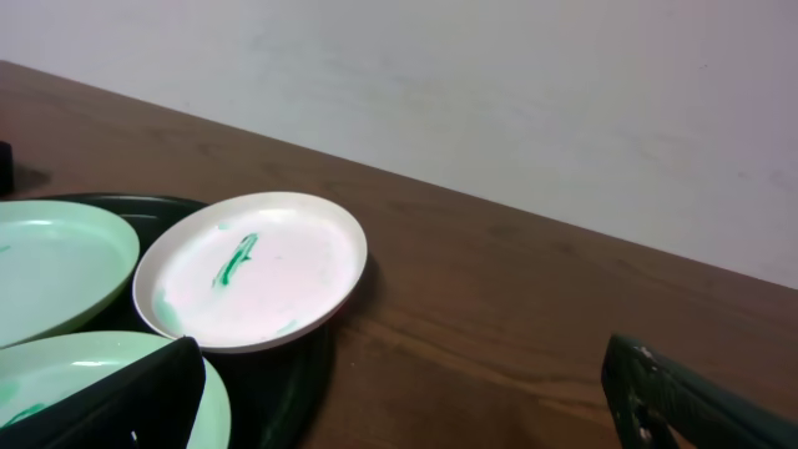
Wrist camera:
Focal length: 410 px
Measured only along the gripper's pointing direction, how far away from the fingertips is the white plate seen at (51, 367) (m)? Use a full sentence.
In the gripper's forward direction, the gap from the tips to the white plate seen at (51, 367) measures 0.116 m.
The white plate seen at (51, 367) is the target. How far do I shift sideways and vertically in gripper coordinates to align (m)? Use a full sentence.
The alignment correction needed for the white plate seen at (51, 367) in the end effector's frame is 0.215 m to the left and 0.114 m down.
